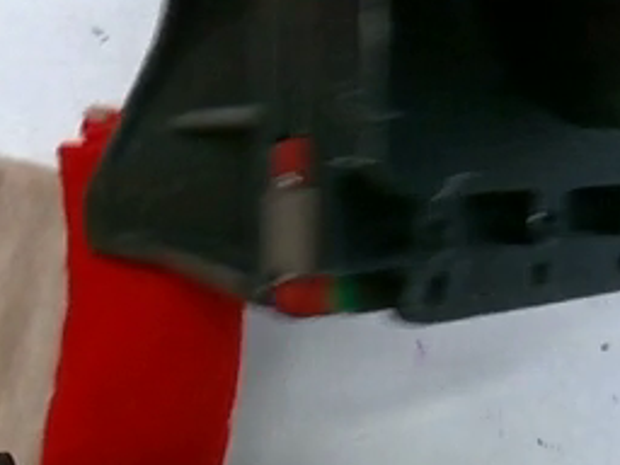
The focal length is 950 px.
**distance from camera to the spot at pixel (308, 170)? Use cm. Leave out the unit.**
10.1

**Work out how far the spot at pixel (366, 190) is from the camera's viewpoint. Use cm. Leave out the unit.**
10.0

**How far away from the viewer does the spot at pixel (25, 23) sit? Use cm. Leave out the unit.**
21.0

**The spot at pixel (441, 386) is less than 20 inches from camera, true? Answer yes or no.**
yes

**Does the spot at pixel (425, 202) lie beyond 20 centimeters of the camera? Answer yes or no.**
no

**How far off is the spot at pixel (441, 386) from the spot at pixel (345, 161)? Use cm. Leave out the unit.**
13.8

